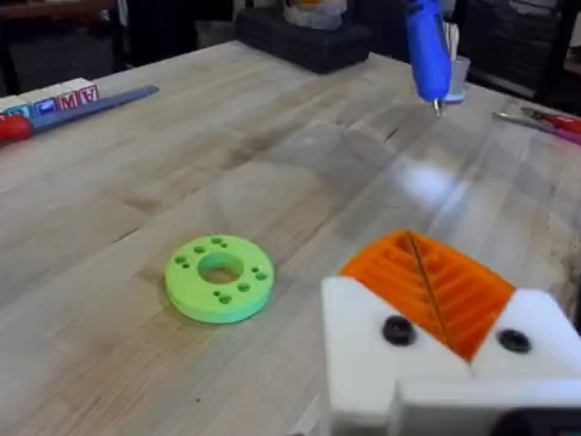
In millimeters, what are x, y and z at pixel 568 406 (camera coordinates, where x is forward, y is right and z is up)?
(83, 53, -36)

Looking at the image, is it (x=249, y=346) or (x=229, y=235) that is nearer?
(x=249, y=346)

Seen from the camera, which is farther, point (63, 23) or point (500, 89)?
point (63, 23)

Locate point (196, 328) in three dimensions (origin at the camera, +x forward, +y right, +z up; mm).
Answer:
(341, -72, -86)

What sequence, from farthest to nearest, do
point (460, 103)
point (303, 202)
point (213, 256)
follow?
point (460, 103)
point (303, 202)
point (213, 256)

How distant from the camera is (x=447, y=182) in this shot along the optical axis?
1.844 ft

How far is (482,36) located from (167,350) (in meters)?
1.751

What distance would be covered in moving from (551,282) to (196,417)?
1.169 ft

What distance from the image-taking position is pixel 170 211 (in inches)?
17.86

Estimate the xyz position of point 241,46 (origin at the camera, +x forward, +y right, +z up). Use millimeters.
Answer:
(894, -98, 345)

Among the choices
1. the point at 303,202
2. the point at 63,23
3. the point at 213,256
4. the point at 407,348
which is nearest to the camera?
the point at 407,348

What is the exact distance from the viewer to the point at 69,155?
512 mm

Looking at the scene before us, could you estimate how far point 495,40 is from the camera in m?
1.628

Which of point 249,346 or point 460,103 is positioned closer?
point 249,346

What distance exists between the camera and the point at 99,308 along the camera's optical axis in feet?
1.141

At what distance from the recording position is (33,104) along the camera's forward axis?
21.52 inches

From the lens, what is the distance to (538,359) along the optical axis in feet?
0.338

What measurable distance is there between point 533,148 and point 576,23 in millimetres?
1322

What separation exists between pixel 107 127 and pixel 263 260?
32.4cm

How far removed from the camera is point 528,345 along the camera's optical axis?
105 millimetres

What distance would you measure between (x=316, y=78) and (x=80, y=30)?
3.043m

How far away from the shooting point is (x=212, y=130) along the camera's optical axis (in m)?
0.602

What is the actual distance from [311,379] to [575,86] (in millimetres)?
1906
